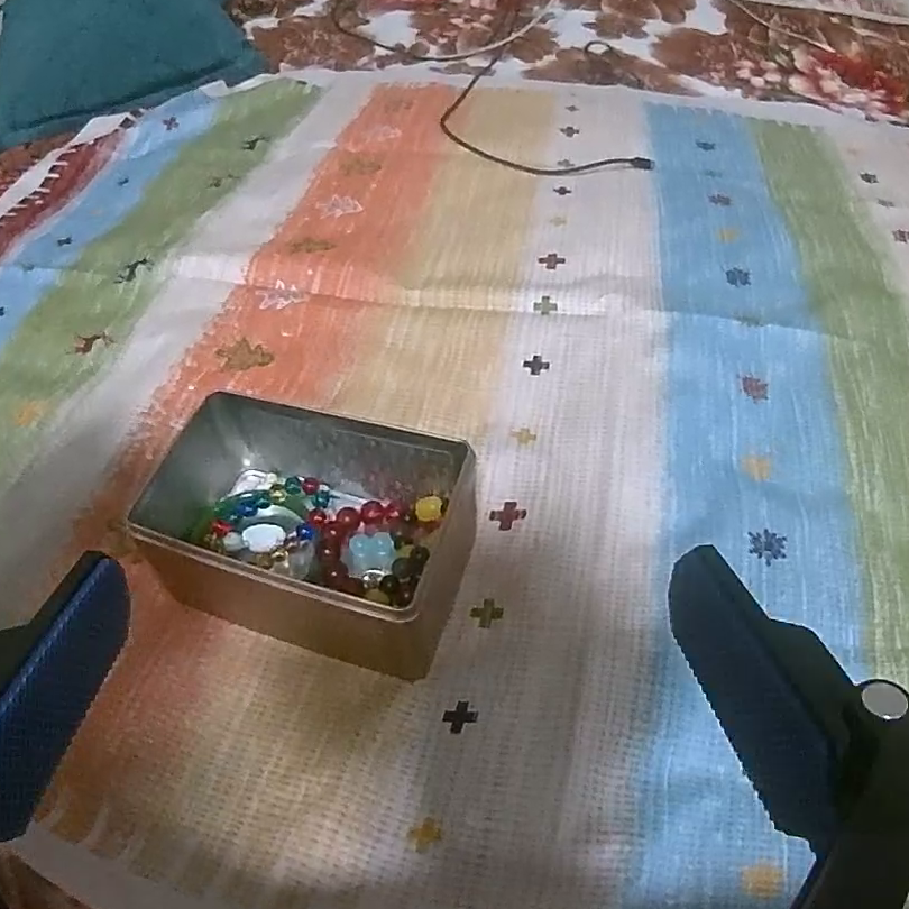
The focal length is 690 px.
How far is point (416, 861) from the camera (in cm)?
22.2
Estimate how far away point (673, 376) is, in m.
0.412
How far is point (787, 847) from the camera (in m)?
0.202
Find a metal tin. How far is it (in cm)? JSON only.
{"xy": [233, 432], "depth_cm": 36.2}
